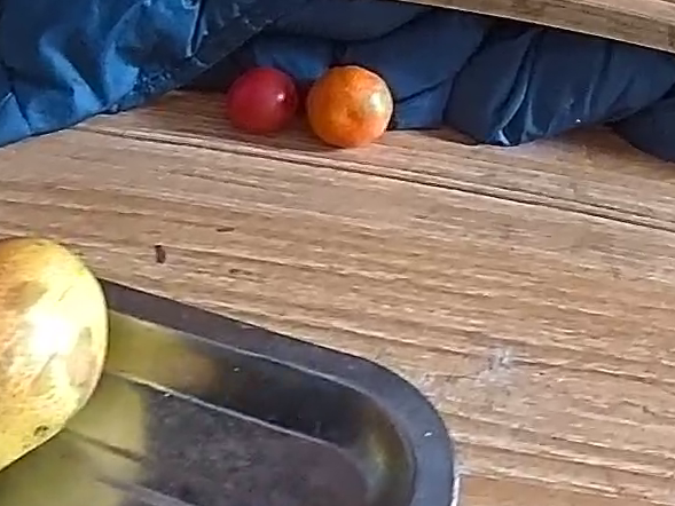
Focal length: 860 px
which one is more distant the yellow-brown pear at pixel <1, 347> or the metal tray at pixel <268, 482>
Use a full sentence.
Of the two, the yellow-brown pear at pixel <1, 347> and the metal tray at pixel <268, 482>, the farther is the metal tray.
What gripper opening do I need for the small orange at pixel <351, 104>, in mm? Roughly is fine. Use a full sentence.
The true width of the small orange at pixel <351, 104> is 30 mm.
